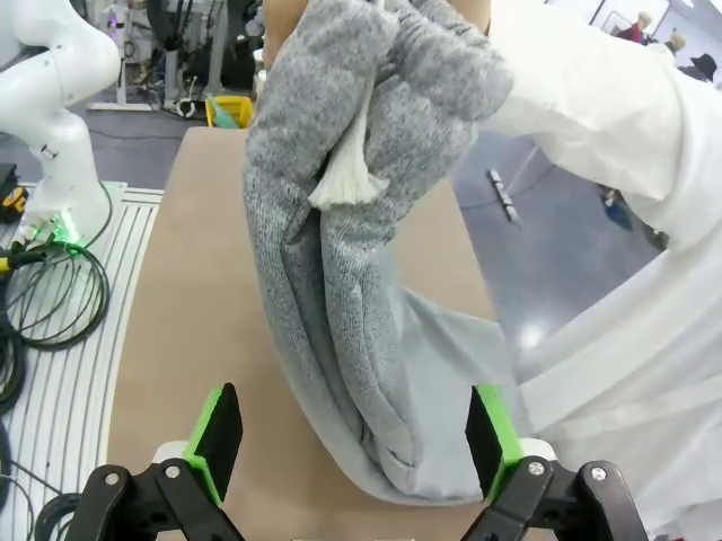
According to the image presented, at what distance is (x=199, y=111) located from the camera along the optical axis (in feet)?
6.927

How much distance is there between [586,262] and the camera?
7.812 feet

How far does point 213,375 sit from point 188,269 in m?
0.178

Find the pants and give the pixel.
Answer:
[361, 271]

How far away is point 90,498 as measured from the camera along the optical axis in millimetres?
72

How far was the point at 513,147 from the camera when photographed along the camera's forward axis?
3.030 metres

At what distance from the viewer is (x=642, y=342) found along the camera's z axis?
1.407 ft

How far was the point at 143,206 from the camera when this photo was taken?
0.794m

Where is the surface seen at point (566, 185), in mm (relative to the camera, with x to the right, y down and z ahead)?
(1648, -785, 2932)

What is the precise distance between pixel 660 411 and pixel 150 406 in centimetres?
65.7

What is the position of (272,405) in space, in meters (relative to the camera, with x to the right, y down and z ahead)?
(-0.113, 0.155, 0.497)

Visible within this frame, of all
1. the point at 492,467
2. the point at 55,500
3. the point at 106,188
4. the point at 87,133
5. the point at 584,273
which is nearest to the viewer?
the point at 492,467

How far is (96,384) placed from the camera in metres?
0.558

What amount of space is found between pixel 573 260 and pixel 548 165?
111.4cm

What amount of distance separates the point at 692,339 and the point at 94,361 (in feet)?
2.883

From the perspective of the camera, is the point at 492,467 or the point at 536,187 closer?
the point at 492,467

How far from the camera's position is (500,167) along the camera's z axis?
275.1 centimetres

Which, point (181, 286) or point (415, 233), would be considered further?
point (415, 233)
